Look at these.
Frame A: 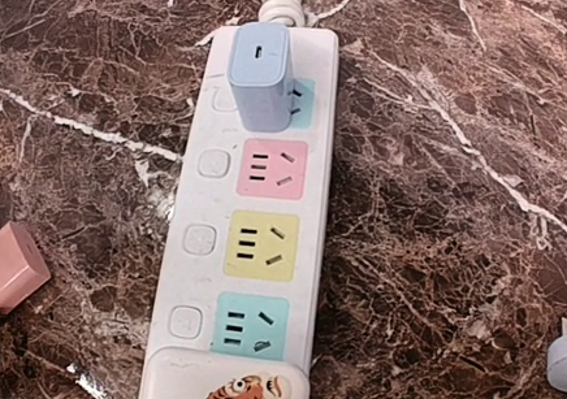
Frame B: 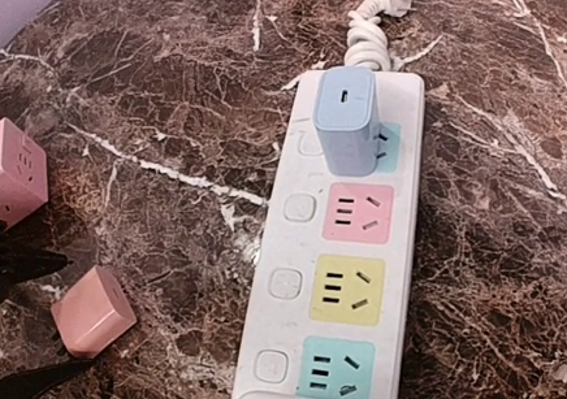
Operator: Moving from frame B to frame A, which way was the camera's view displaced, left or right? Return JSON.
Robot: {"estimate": "right"}
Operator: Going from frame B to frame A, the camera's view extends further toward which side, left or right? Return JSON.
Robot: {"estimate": "right"}
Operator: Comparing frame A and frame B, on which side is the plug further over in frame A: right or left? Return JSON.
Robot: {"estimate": "left"}
